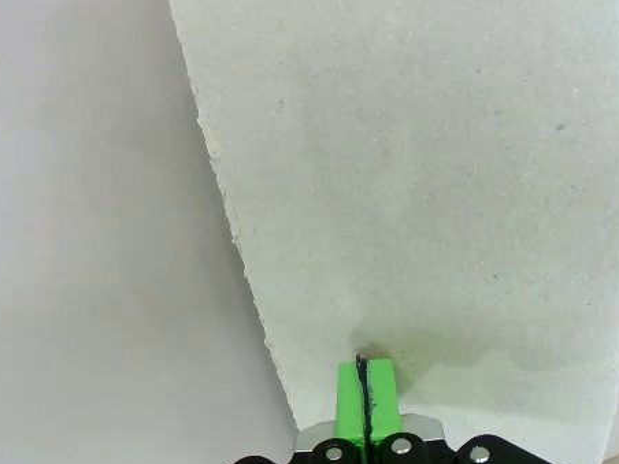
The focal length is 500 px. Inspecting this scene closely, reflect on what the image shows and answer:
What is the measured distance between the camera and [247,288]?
22.5 cm

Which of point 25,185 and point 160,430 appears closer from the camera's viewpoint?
point 25,185

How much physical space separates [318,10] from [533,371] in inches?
4.63

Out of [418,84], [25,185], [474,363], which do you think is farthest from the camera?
[25,185]

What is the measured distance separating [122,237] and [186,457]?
0.147m

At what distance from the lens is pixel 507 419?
0.473 feet

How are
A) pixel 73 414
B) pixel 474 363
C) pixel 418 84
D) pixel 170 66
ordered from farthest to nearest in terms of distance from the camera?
pixel 73 414, pixel 170 66, pixel 474 363, pixel 418 84

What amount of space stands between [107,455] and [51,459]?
1.98 inches

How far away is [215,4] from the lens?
12.3 cm

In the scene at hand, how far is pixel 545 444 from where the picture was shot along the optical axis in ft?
0.470

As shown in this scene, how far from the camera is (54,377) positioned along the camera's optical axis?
0.826 feet

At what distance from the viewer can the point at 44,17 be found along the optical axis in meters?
0.176

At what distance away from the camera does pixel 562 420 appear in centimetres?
13.7

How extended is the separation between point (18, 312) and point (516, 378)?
0.242 m

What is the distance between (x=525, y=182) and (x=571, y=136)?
0.017 metres

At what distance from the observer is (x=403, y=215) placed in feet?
0.427

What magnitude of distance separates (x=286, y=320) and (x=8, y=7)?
178 millimetres

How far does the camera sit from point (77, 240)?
217 mm

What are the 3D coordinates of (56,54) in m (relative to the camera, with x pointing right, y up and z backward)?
(-0.107, 0.076, -0.183)

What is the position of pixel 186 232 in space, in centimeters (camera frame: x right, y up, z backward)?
(-5.4, 0.0, -21.4)

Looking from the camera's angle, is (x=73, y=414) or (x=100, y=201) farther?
(x=73, y=414)

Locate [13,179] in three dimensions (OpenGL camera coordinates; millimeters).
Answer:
(-140, 25, -205)

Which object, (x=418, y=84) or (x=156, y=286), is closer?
(x=418, y=84)
